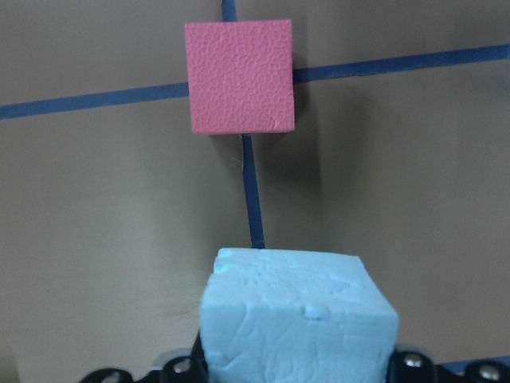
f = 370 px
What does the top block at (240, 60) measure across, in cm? 5.8
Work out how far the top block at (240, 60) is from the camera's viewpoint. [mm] 205
